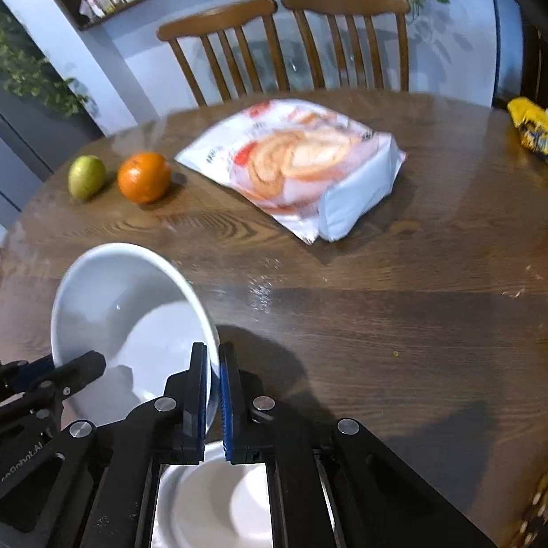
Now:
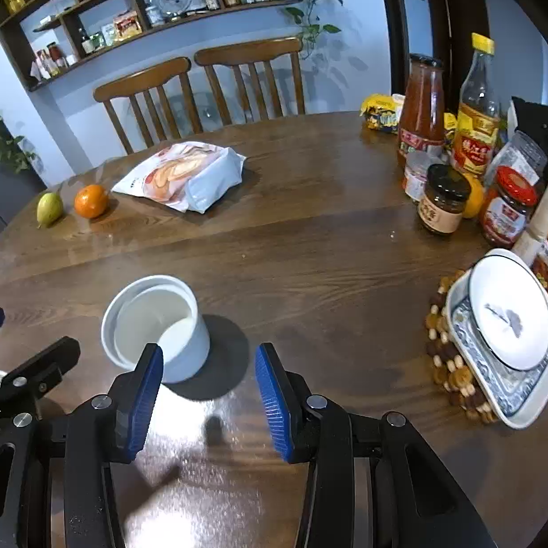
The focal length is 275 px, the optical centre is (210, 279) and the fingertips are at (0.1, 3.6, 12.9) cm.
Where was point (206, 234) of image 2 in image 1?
[336, 287]
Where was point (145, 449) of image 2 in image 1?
out of view
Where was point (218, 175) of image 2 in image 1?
[372, 185]
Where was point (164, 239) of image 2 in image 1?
[261, 277]
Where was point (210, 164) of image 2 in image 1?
[364, 165]
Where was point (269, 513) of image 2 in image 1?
out of view
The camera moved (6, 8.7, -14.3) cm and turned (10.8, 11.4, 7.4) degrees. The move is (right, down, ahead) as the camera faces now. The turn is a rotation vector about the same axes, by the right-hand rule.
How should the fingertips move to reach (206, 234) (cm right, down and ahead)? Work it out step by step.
In image 1: (336, 287)
Lens distortion: small
Corrected for the turn = (336, 287) rotated by (-10.8, -11.4, -7.4) degrees = (279, 325)
Shift in y = 325 - 234 = 91 px
Pixels from centre = 325 - 279 = 46 px
Depth = (focal length * move down - pixels from centre * move ahead) / shift = (275 * 8.7 - 46 * (-14.3)) / 91 = (2392.5 - (-657.8)) / 91 = 3050.3 / 91 = 33.5 cm
Right of the camera = (x - centre x) * depth / focal length = (206 - 210) * 33.5 / 275 = -0.5 cm
Down from the camera = (y - centre y) * depth / focal length = (234 - 279) * 33.5 / 275 = -5.5 cm
Offset = (right, down, depth) - fingertips = (-0.5, -5.5, 33.5) - (0.1, 3.6, 12.9) = (-0.6, -9.1, 20.6) cm
Would the fingertips close on that exact spot? no
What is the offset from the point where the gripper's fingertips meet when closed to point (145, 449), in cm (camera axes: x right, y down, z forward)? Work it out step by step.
In image 1: out of view, so can't triangulate
Depth by eye: about 20.2 cm
Right of the camera: about -5.6 cm
Down from the camera: about 14.8 cm
Offset = (right, down, depth) - fingertips = (-5.6, 14.8, 20.2) - (0.1, 3.6, 12.9) = (-5.7, 11.2, 7.3) cm
Would the fingertips close on that exact spot? no
